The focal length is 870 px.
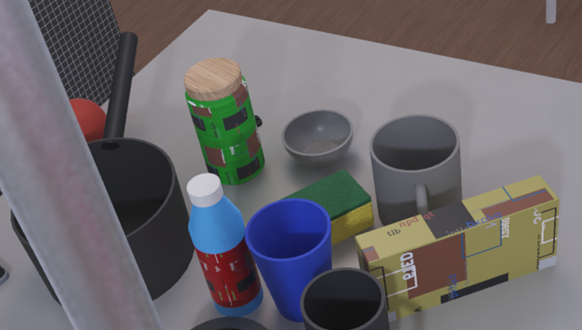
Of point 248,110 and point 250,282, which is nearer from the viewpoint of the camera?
point 250,282

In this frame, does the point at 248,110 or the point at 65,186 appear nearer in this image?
the point at 65,186

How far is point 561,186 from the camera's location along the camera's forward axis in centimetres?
90.1

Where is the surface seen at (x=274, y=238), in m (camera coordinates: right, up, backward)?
(-0.016, -0.070, -0.823)

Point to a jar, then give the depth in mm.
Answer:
(224,120), 920 mm

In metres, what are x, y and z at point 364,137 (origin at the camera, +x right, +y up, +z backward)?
(0.086, 0.032, -1.013)

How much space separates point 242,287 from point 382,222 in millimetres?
174

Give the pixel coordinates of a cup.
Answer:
(288, 239)

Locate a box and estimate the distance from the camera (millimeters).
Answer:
(463,247), 771 millimeters

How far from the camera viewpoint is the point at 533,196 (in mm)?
775

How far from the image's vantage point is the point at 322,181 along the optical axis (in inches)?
35.72

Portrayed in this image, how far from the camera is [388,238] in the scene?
76.5cm

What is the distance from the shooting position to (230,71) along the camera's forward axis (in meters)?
0.917

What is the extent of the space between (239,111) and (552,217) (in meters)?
0.340

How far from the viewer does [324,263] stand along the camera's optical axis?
0.777 metres

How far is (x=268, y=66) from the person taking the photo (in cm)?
115.7

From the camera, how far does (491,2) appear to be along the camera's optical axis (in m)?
2.673

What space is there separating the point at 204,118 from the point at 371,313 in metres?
0.289

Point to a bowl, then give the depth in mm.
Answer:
(318, 137), 1016 mm

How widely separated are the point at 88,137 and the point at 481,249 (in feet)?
1.622
